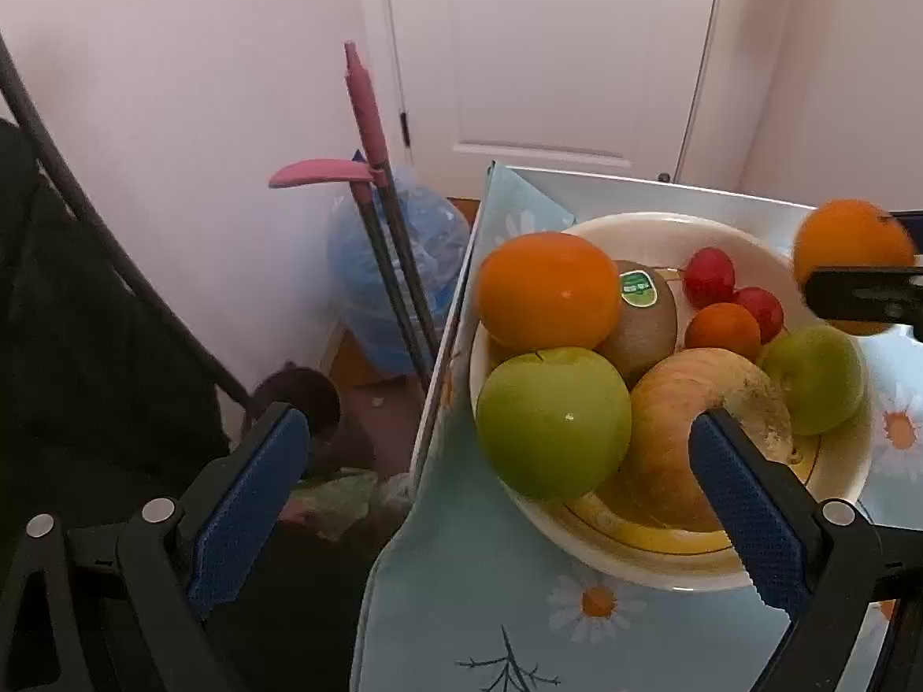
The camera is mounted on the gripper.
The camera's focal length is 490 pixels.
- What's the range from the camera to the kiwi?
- ~206mm
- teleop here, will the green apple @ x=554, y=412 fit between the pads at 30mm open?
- no
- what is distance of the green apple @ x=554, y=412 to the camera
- ~140mm
